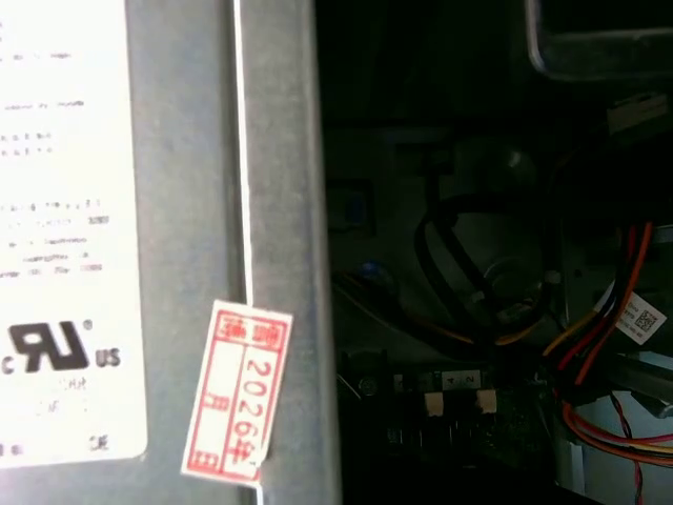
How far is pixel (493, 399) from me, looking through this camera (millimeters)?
Roughly 159 millimeters.
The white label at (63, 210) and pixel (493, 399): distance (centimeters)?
About 16 centimeters.
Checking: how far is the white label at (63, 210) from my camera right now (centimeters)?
Maybe 4 centimeters.
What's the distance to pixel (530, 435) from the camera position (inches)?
It's about 7 inches away.
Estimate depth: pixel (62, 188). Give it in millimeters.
Roughly 35 millimeters from the viewpoint.
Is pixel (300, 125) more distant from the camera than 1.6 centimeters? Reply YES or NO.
YES
